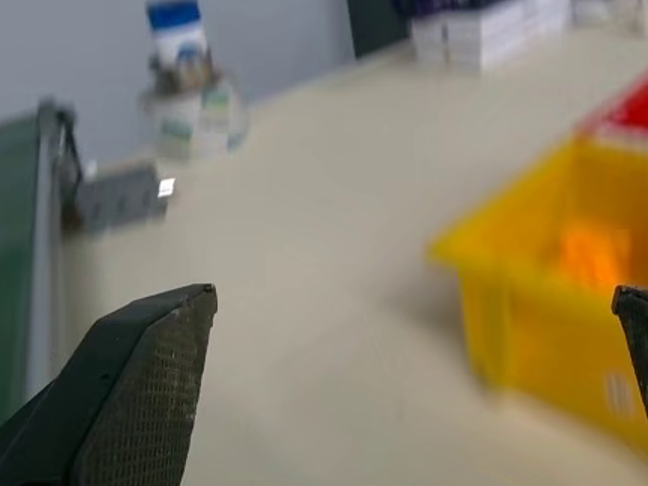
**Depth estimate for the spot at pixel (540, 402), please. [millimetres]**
243

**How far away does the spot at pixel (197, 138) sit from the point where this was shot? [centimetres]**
54

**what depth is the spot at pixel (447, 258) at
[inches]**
9

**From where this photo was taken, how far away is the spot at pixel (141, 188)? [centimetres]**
46

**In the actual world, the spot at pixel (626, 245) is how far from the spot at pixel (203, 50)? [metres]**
0.39

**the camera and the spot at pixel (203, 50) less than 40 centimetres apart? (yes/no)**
no

